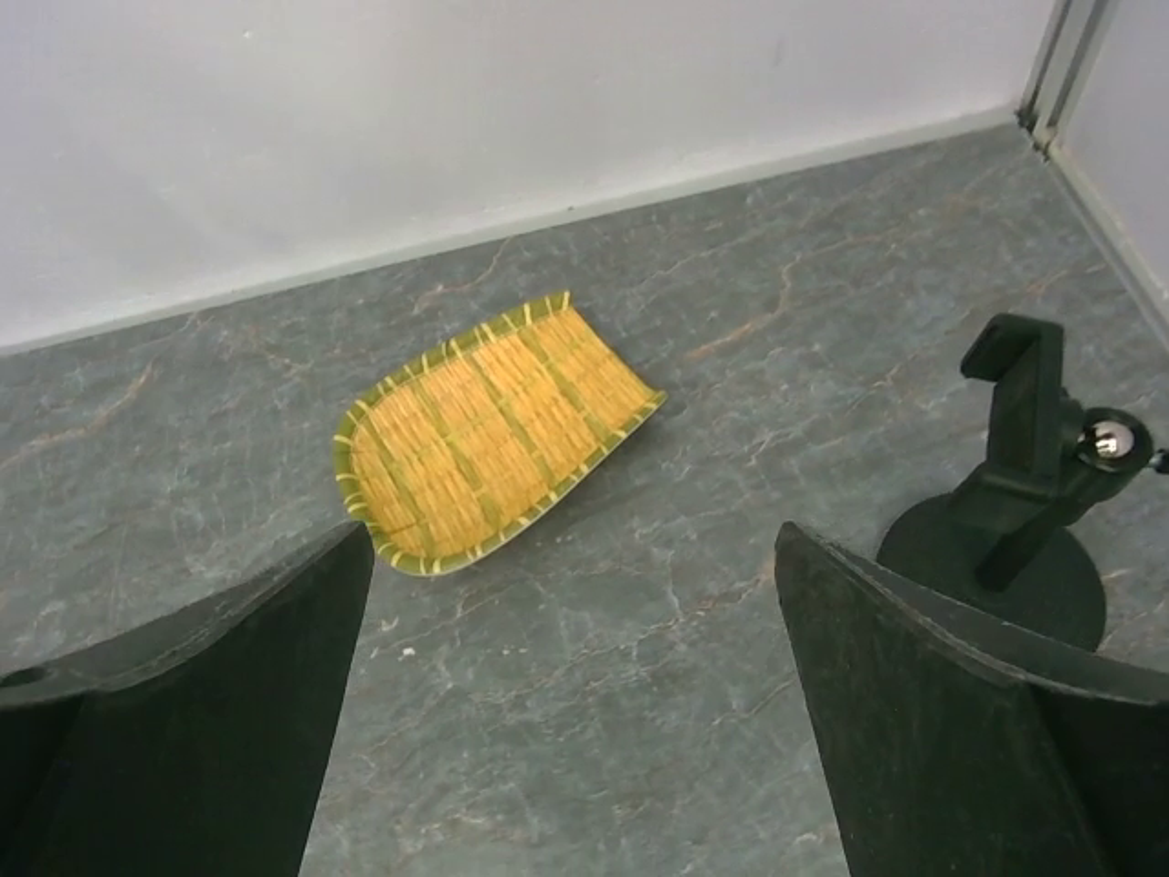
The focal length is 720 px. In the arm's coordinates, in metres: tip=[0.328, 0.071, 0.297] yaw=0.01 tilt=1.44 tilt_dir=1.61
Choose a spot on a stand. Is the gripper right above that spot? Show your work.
Stand: pixel (1025, 556)
Spot straight below the gripper: (701, 755)
Error right in the picture ≈ 0.167 m
Error up in the picture ≈ 0.070 m
Picture right, in the arm's axes = (cos(yaw), sin(yaw)) = (cos(0.01), sin(0.01)) = (1.000, 0.010)
Picture up, in the arm's axes = (-sin(yaw), cos(yaw)) = (-0.010, 1.000)
Move = error right × picture right + error up × picture up = 0.167 × (1.000, 0.010) + 0.070 × (-0.010, 1.000) = (0.166, 0.072) m
New position = tip + move = (0.328, 0.071) + (0.166, 0.072) = (0.494, 0.143) m
Length of the move = √(0.166² + 0.072²) = 0.181 m
Lined up (within 0.02 m)? 0.181 ≥ 0.02, so no
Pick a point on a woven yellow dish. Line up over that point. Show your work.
Woven yellow dish: pixel (472, 439)
Spot straight below the gripper: (701, 755)
Error right in the picture ≈ -0.140 m
Error up in the picture ≈ 0.214 m
Picture right, in the arm's axes = (cos(yaw), sin(yaw)) = (cos(0.01), sin(0.01)) = (1.000, 0.010)
Picture up, in the arm's axes = (-sin(yaw), cos(yaw)) = (-0.010, 1.000)
Move = error right × picture right + error up × picture up = -0.140 × (1.000, 0.010) + 0.214 × (-0.010, 1.000) = (-0.142, 0.213) m
New position = tip + move = (0.328, 0.071) + (-0.142, 0.213) = (0.186, 0.284) m
Length of the move = √((-0.142)² + 0.213²) = 0.256 m
Lined up before moving (within 0.02 m)? 0.256 ≥ 0.02, so no
